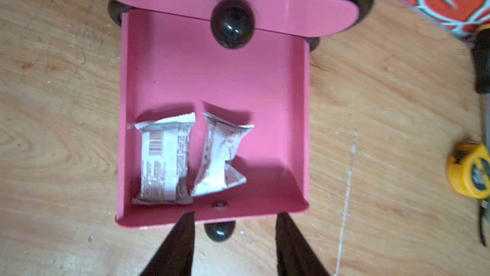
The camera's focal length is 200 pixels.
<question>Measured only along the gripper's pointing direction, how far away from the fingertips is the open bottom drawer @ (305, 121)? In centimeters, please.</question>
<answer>11.3</answer>
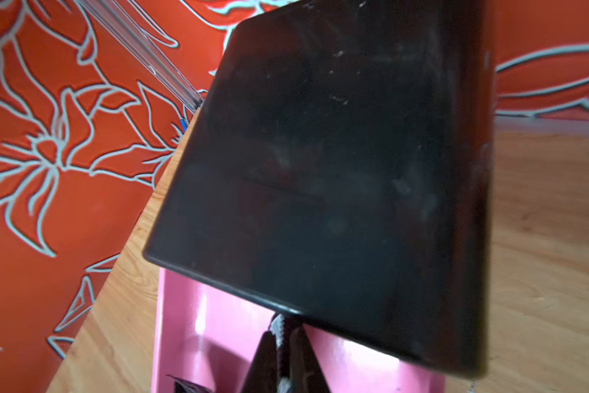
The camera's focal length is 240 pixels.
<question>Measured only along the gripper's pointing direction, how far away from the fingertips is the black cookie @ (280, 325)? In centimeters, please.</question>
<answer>0.6</answer>
